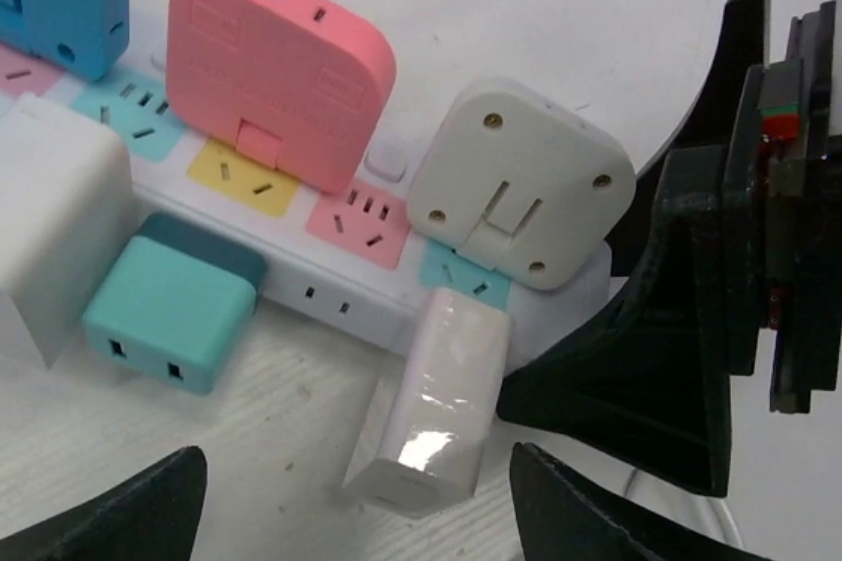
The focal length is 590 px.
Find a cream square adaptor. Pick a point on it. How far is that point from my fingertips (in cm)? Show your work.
Where the fingertips would meet: at (359, 456), depth ≈ 14.8 cm
Cream square adaptor: at (517, 182), depth ≈ 18.3 cm
Forward = object depth - fingertip depth = 18.3 - 14.8 = 3.5 cm
Right of the fingertips ≈ 4.8 cm
Down from the fingertips ≈ -8.0 cm
Total distance = sqrt(forward^2 + right^2 + down^2) = sqrt(3.5^2 + 4.8^2 + (-8.0)^2) = 10.0 cm
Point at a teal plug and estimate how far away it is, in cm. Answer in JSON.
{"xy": [173, 313], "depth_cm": 16.5}
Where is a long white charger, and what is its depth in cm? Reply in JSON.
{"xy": [430, 400], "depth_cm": 17.1}
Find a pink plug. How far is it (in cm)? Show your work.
Location: (284, 84)
Edges: (168, 21), (378, 120)
Size in the image = sqrt((378 - 168)^2 + (120 - 21)^2) = 232 px
Real size ≈ 6.5 cm
Distance from the camera = focal length * real size / size in the image = 590 * 6.5 / 232 = 16.5 cm
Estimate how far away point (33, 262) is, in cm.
14.4
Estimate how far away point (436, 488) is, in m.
0.171
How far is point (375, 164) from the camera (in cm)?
21.4
